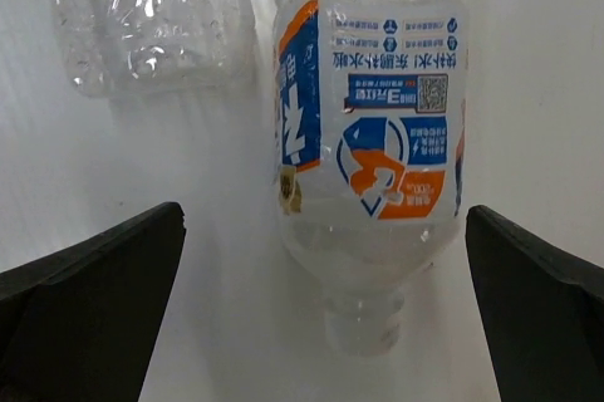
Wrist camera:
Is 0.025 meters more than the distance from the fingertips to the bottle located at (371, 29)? No.
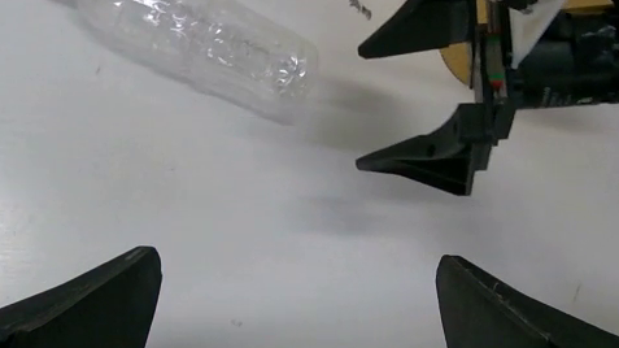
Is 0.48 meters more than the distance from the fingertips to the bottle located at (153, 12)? Yes.
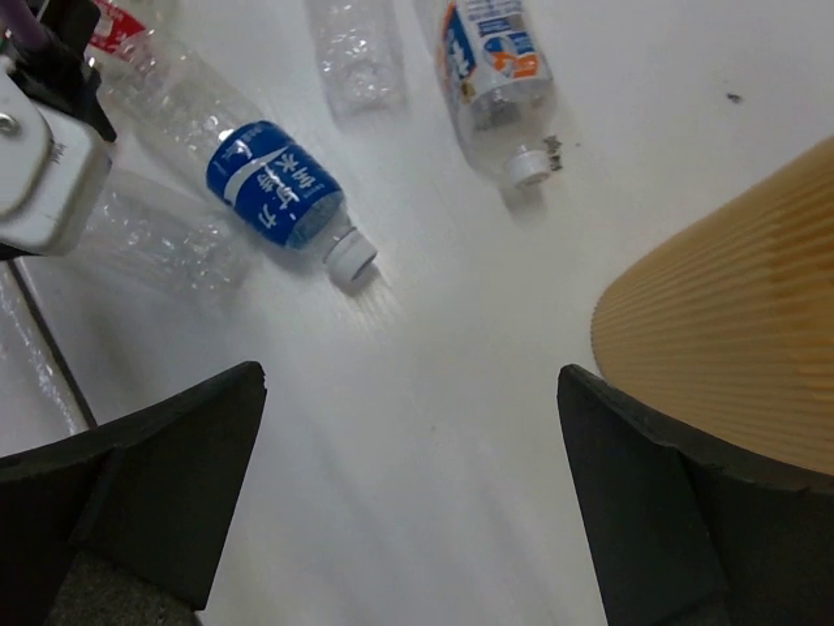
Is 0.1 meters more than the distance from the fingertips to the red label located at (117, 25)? No.
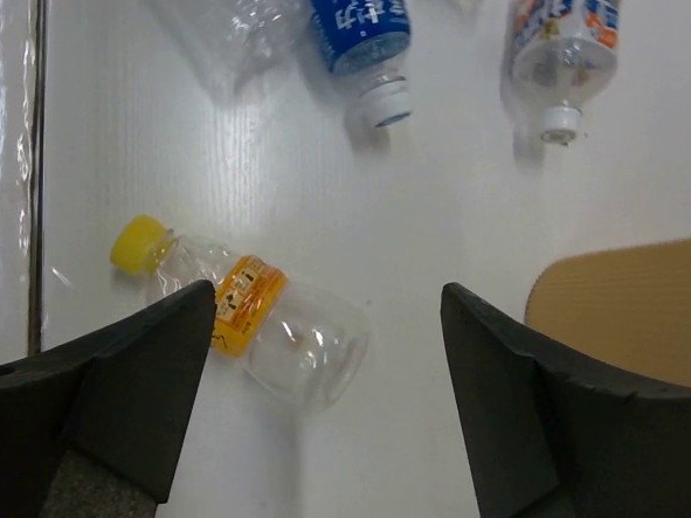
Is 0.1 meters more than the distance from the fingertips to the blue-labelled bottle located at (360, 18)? No.
